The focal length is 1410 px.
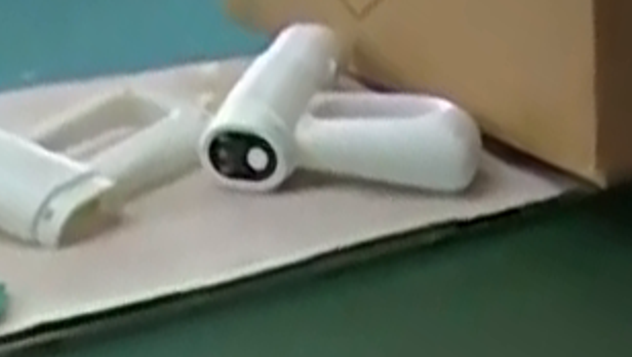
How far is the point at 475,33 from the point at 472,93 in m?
0.058

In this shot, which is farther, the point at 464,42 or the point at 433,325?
the point at 464,42

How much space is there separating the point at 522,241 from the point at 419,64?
0.648 ft

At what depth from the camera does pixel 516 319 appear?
886 mm

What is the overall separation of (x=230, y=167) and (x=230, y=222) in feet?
0.178

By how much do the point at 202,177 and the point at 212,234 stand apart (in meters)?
0.047

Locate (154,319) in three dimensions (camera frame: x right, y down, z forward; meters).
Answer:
(-0.093, 0.081, 0.824)

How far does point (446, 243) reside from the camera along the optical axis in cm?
87.4

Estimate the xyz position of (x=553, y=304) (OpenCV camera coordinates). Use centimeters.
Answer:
(15.6, 8.3, 91.7)

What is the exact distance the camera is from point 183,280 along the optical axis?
85.8 cm

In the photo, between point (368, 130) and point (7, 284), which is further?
point (368, 130)

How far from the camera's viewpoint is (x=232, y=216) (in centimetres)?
90.0

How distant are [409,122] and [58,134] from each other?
25.2 cm

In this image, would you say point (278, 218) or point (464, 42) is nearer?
point (278, 218)

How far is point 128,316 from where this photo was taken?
82.0 centimetres

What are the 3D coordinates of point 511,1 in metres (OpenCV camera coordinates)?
(0.127, -0.116, 0.914)

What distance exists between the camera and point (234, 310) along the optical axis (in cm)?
83.8

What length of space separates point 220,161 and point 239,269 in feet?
0.342

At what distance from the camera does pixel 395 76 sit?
1.096 meters

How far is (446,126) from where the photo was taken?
36.08 inches

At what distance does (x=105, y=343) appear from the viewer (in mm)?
803
